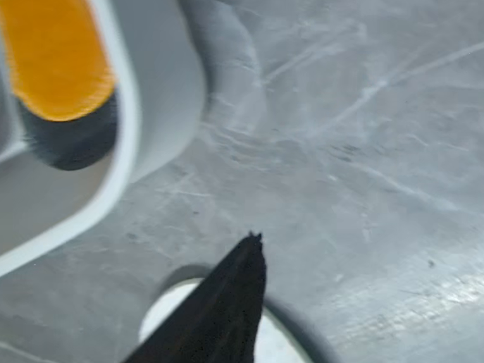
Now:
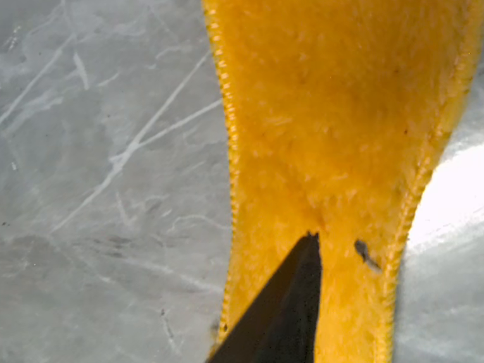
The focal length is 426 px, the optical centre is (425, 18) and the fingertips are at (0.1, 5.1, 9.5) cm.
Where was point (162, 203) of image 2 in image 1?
[389, 124]
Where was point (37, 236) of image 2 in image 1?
[294, 140]
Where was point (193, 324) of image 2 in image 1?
[385, 218]
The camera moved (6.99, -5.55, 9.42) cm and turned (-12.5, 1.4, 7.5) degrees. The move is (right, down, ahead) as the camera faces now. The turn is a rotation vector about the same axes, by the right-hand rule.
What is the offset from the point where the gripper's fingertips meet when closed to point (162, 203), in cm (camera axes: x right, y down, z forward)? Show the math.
In image 1: (389, 124)
Lens distortion: small
Corrected for the turn = (389, 124) rotated by (12.5, -1.4, -7.5) degrees = (388, 34)
Parallax in x = 388 − 162 = 226 px
Pixels from centre = 388 − 425 = -37 px
Depth = (focal length × move right − pixels from centre × move ahead) / parallax = (426 × 6.99 − (-37) × 9.42) / 226 = (2977.74 − (-348.54)) / 226 = 3326.28 / 226 = 14.7 cm
Right of the camera ≈ -9.1 cm
Down from the camera ≈ 6.0 cm
Offset = (right, down, depth) − fingertips = (-9.1, 6.0, 14.7) − (0.1, 5.1, 9.5) = (-9.2, 0.9, 5.2) cm
Between the fingers? no
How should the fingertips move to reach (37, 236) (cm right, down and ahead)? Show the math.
In image 1: (294, 140)
Lens distortion: small
Corrected for the turn = (294, 140) rotated by (12.5, -1.4, -7.5) degrees = (299, 61)
Parallax in x = 299 − 37 = 262 px
Pixels from centre = 299 − 425 = -126 px
Depth = (focal length × move right − pixels from centre × move ahead) / parallax = (426 × 6.99 − (-126) × 9.42) / 262 = (2977.74 − (-1186.92)) / 262 = 4164.66 / 262 = 15.9 cm
Right of the camera ≈ -14.5 cm
Down from the camera ≈ 7.6 cm
Offset = (right, down, depth) − fingertips = (-14.5, 7.6, 15.9) − (0.1, 5.1, 9.5) = (-14.6, 2.5, 6.4) cm
Between the fingers? no
